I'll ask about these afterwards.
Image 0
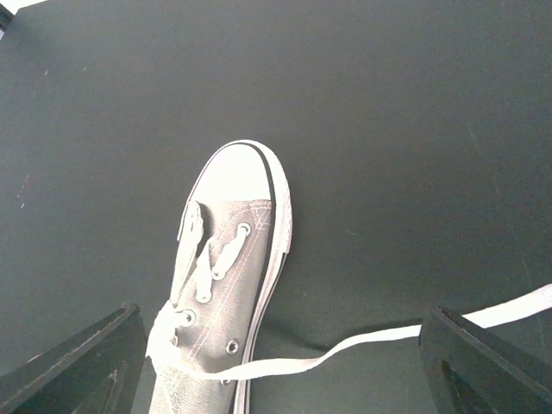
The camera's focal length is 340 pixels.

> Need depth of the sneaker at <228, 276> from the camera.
214mm
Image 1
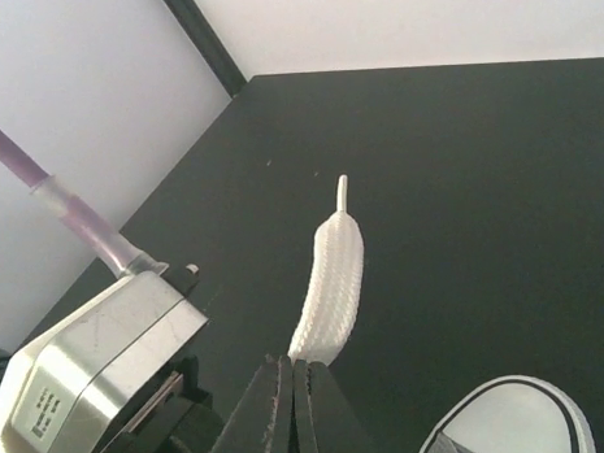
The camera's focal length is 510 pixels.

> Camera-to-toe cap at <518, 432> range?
276mm
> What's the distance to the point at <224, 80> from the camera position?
863mm
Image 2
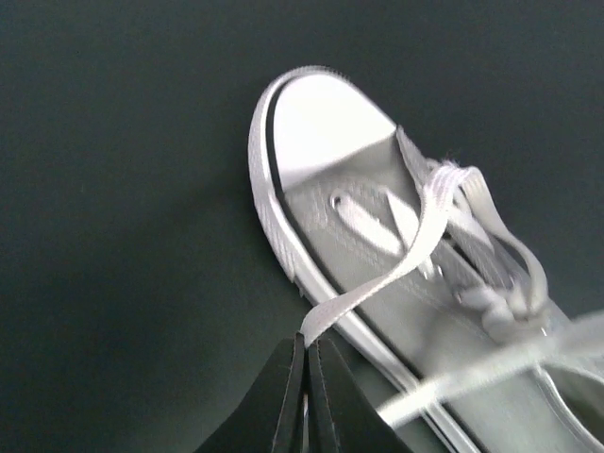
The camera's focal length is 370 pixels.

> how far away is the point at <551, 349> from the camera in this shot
123mm
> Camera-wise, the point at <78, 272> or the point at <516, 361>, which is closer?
the point at <516, 361>
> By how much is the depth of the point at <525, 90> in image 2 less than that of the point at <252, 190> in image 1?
326mm
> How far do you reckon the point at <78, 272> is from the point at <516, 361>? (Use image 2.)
178mm
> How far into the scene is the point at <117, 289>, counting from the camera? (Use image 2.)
163mm
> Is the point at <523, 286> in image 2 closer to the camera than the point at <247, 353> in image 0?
yes
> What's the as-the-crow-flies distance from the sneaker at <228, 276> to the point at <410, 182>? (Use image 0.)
147mm
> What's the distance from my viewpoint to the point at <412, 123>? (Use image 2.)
246mm
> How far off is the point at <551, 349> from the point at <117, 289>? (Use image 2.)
170mm
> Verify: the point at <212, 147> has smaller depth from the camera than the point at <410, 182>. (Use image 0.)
no
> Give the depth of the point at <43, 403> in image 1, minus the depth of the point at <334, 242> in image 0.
-126mm
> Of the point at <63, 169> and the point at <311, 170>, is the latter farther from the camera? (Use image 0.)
no
